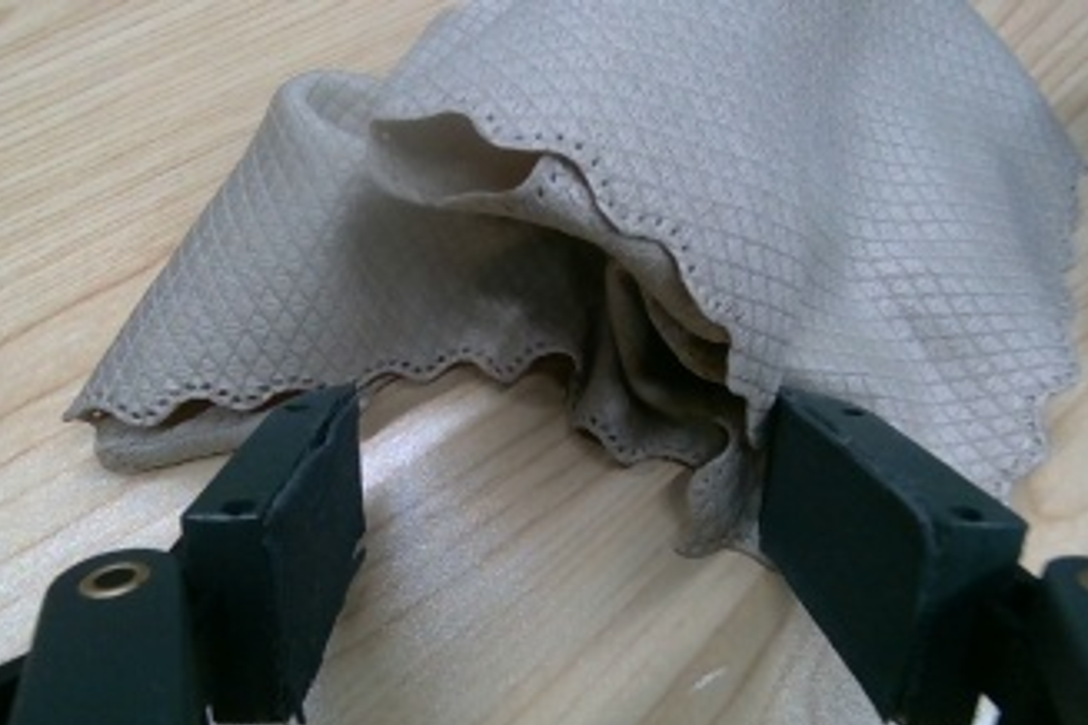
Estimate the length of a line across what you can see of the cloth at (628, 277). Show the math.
True span ≈ 13.3 cm
Edge pixels: (161, 277), (1063, 277)
Apparent span = 1063 − 161 = 902 px
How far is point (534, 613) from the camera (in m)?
0.10
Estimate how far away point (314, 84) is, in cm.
9.8
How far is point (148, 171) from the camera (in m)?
0.14
